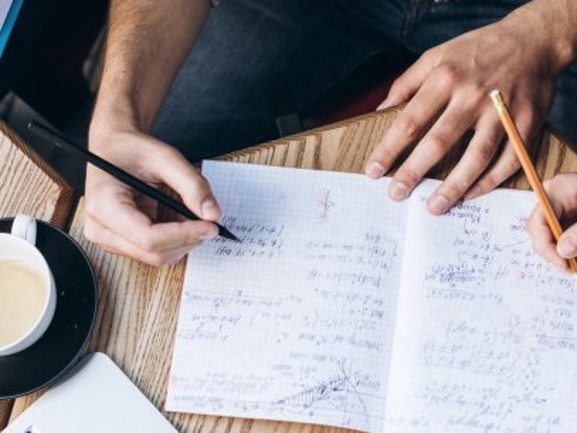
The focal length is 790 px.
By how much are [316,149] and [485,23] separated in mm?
427

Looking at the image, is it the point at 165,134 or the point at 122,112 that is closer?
the point at 122,112

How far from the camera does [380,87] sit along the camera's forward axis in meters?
1.17

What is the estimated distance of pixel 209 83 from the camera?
1199 millimetres

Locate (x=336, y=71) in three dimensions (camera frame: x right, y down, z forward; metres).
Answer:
(0.07, -0.22, 1.20)

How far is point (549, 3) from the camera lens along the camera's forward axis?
3.18ft

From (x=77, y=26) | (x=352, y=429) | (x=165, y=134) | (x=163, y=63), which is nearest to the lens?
(x=352, y=429)

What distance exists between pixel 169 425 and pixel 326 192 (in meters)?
0.29

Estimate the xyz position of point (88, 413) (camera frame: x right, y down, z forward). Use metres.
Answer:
(-0.20, 0.20, 0.81)

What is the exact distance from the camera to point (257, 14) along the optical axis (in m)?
1.20

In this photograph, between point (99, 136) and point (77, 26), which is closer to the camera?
point (99, 136)

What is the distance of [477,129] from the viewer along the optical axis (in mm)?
869

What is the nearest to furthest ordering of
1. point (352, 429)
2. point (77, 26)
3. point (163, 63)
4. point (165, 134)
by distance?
point (352, 429) < point (163, 63) < point (165, 134) < point (77, 26)

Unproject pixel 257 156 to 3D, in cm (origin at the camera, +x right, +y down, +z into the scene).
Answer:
(-3, -7, 87)

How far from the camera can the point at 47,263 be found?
837 millimetres

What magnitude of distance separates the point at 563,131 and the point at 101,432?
0.74 metres

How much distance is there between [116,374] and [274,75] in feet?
1.83

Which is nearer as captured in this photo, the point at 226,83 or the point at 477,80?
the point at 477,80

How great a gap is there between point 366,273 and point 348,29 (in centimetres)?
52

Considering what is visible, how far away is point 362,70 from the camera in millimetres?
1214

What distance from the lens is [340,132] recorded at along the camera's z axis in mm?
873

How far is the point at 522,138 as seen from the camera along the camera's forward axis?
2.87 ft

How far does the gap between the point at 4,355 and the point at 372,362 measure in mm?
378
